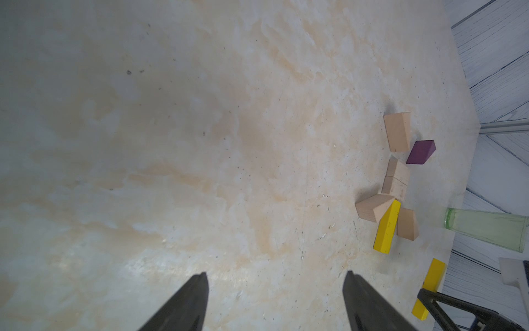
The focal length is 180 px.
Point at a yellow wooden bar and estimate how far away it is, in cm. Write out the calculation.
Location: (388, 221)
Edge pixels: (380, 251), (393, 200)
Apparent size = sqrt((393 - 380)^2 + (251 - 200)^2) = 53 px
Actual size: about 8.4 cm
Depth = focal length * actual size / apparent size = 180 * 8.4 / 53 = 28.5 cm
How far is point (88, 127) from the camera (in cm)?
11.8
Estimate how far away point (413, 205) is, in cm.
40.3
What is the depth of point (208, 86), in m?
0.155
